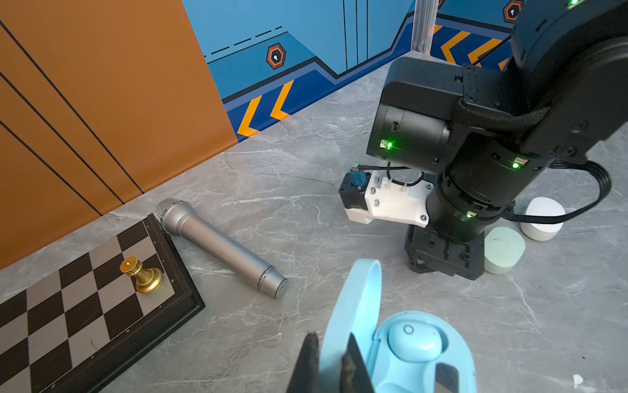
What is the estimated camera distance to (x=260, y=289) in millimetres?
334

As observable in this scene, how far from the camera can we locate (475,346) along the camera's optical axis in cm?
27.4

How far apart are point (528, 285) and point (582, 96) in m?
0.264

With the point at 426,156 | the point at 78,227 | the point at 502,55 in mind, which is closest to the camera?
the point at 426,156

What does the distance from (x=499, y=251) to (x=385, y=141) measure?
0.229 m

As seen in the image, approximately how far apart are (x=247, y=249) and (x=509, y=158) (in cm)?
30.7

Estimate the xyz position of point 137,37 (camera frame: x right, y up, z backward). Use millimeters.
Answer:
(-258, 219, -410)

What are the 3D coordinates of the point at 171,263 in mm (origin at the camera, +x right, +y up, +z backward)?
(-180, -80, -352)

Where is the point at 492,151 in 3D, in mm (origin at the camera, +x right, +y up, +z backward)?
(123, 29, -175)

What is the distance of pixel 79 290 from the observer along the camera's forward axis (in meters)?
0.347

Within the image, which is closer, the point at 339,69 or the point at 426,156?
the point at 426,156

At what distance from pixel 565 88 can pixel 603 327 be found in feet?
0.960

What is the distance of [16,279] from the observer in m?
0.422

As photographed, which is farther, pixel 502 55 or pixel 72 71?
pixel 502 55

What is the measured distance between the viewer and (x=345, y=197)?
11.23 inches

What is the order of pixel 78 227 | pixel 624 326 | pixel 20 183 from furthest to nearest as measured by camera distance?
pixel 78 227 → pixel 20 183 → pixel 624 326

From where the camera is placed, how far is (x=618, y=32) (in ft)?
0.360

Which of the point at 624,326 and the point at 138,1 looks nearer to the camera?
the point at 624,326

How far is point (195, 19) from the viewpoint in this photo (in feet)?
1.446

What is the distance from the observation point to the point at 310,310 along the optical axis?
32.5 centimetres

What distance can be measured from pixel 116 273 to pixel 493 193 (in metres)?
0.427

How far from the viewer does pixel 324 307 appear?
32.4 centimetres

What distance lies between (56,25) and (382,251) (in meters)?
0.499
